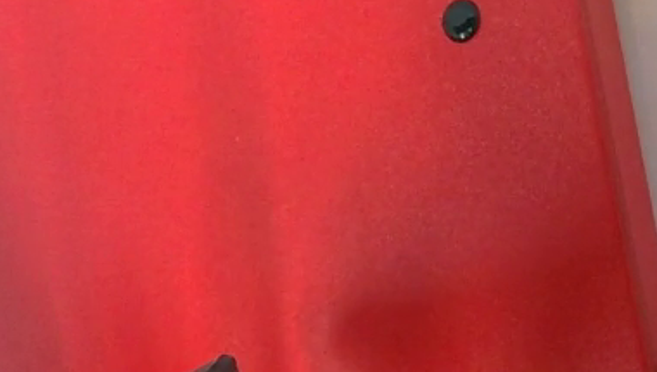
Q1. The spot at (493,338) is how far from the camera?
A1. approximately 13.9 cm

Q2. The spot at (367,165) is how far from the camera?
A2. approximately 15.7 cm

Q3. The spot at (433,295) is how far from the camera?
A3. approximately 14.7 cm

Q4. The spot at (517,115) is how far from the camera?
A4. approximately 13.5 cm

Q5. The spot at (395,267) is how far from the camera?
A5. approximately 15.3 cm

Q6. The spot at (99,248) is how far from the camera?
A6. approximately 21.3 cm

